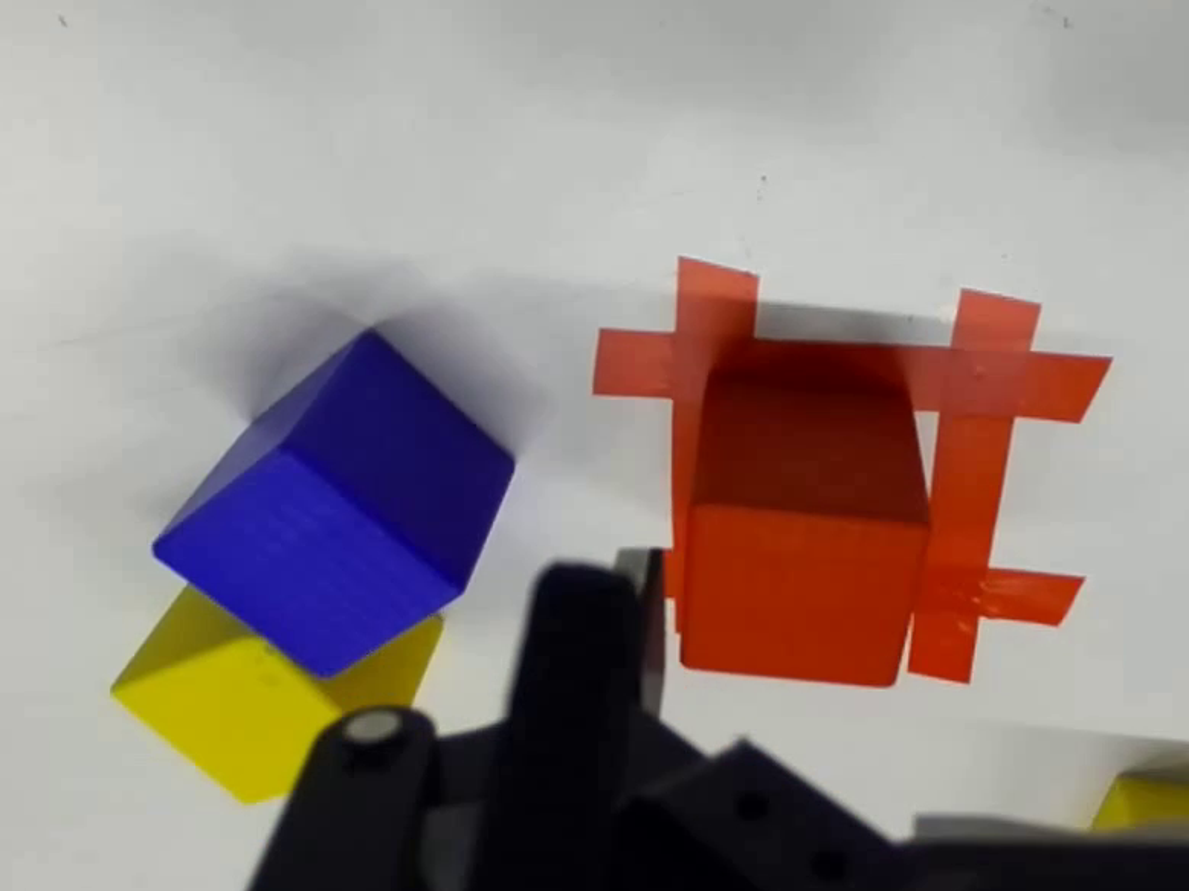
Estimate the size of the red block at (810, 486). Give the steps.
True size ~ 7.5 cm
Endpoints: (795, 677), (822, 355)
Size in the image = sqrt((822 - 795)**2 + (677 - 355)**2) = 323 px
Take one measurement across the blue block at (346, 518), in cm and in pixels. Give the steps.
True size ~ 6.7 cm
Endpoints: (250, 625), (451, 404)
Size in the image = sqrt((451 - 250)**2 + (625 - 404)**2) = 299 px
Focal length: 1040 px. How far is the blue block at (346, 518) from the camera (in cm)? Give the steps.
Distance from the camera = focal length * true size / size in the image = 1040 * 6.7 / 299 = 23.3 cm
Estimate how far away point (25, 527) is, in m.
0.290
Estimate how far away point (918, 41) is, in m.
0.202
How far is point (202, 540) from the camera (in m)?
0.221
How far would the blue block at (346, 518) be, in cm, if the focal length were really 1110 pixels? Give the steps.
Distance from the camera = focal length * true size / size in the image = 1110 * 6.7 / 299 = 24.9 cm
